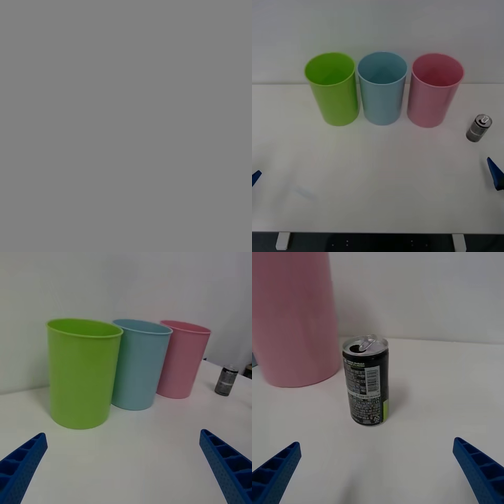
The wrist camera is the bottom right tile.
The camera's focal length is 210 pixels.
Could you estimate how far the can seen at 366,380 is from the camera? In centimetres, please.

Around 22.6 cm.

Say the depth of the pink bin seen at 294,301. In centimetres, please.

Around 28.1 cm.

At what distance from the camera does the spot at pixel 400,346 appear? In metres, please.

Around 0.479 m.

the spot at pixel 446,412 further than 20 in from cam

No.

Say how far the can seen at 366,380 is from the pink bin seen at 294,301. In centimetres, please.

Around 15.7 cm.

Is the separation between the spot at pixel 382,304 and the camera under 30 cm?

No.

